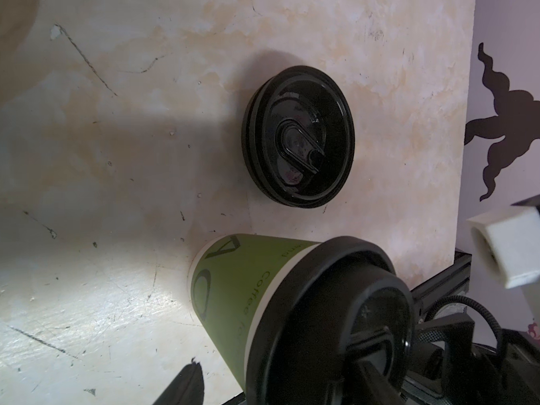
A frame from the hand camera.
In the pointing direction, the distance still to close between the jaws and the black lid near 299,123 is 16 cm.
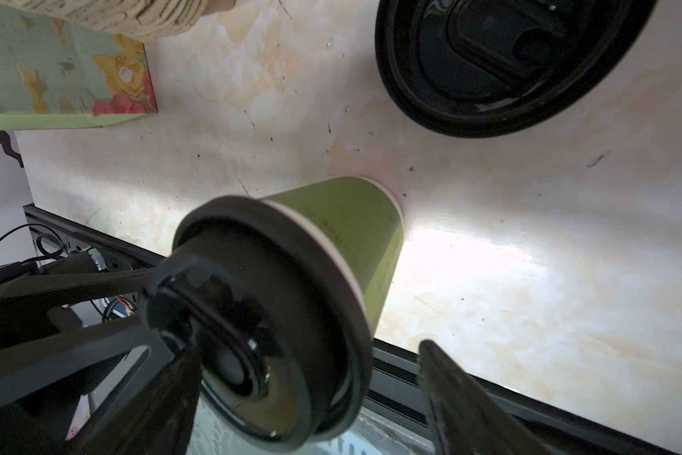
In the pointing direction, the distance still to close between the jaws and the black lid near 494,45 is 7 cm.
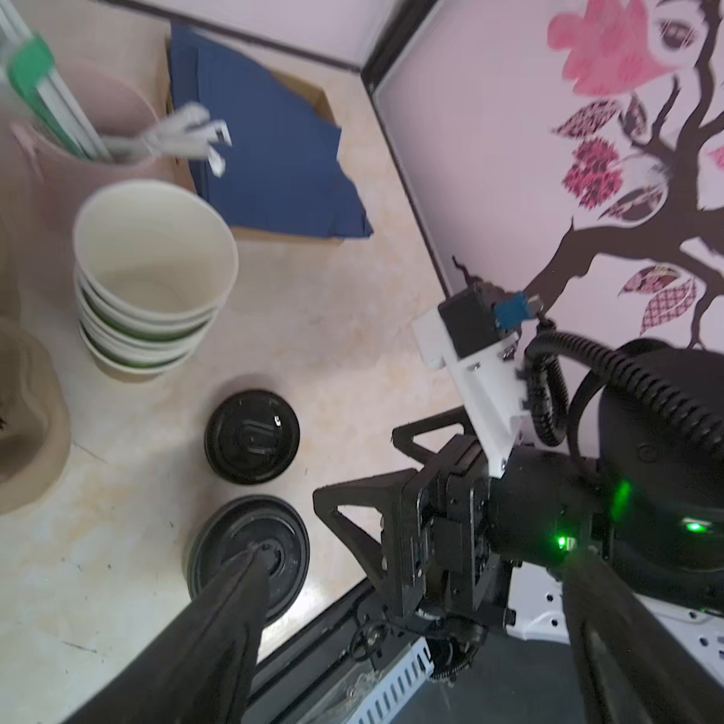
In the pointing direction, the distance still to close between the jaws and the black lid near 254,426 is 29 cm.
